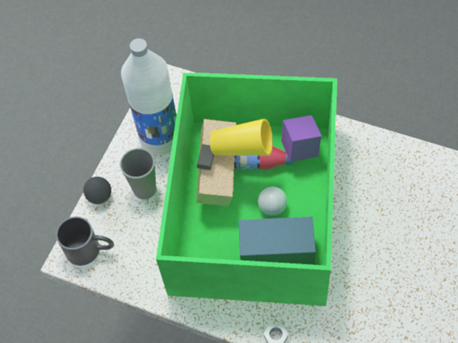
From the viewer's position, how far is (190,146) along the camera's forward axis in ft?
5.712

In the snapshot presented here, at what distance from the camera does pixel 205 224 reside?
65.03 inches

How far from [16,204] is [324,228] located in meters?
1.104

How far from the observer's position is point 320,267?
1.413 meters

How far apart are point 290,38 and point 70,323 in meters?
1.117

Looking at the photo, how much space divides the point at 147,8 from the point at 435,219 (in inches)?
56.64

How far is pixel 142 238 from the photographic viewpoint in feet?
5.406

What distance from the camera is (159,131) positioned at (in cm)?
166.6

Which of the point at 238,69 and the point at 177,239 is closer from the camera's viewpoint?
the point at 177,239

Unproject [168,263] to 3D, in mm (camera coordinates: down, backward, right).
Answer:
(159, -1447, -105)

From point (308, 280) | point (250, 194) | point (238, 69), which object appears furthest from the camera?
point (238, 69)

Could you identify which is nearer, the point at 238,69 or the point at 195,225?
the point at 195,225

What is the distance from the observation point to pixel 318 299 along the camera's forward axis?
60.17 inches

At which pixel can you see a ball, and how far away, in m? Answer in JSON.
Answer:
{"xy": [272, 201], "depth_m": 1.610}

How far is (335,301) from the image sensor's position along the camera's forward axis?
1560 mm

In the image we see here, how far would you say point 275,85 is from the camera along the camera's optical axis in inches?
64.22

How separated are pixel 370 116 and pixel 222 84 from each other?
93.9 cm

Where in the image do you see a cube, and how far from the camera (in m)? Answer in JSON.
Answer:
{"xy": [300, 138], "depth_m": 1.619}

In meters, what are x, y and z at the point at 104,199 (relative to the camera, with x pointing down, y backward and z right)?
(0.055, -1.660, -0.247)
